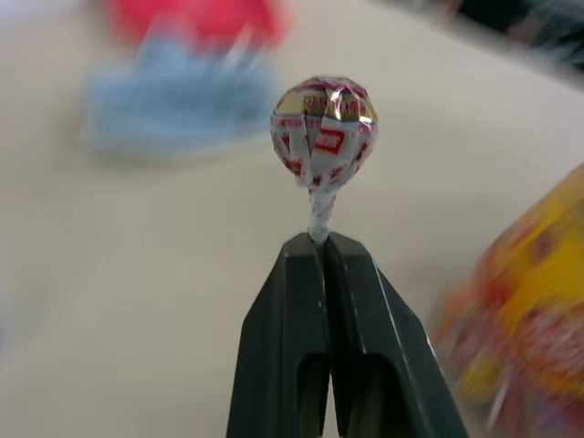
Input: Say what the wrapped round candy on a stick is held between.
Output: The black gripper fingers.
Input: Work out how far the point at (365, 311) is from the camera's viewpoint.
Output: 64 mm
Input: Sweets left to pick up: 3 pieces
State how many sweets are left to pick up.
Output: There are 3 pieces left to pick up.
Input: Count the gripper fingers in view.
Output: There are two gripper fingers.
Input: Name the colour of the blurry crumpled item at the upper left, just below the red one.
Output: It is light blue.
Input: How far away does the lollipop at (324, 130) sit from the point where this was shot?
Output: 85 mm
